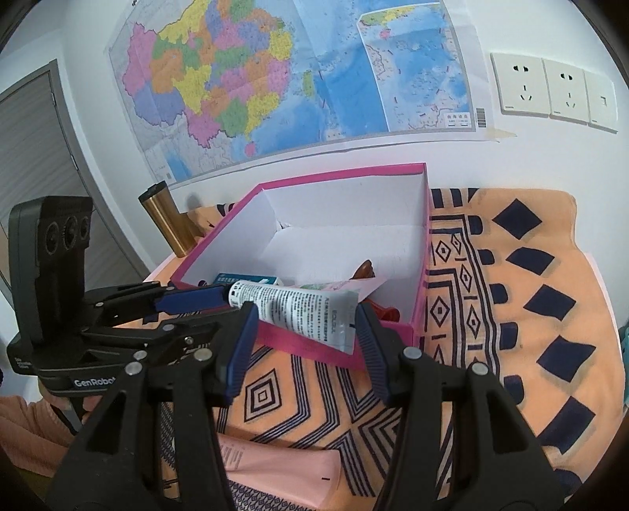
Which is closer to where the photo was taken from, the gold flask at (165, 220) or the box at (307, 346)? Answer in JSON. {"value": "box"}
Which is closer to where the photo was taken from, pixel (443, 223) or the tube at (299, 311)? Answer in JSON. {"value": "tube at (299, 311)"}
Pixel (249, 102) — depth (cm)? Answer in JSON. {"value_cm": 38.0}
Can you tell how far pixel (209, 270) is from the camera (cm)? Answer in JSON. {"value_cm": 33.8}
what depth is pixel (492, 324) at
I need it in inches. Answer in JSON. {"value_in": 7.2}
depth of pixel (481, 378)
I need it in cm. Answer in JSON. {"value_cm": 5.4}
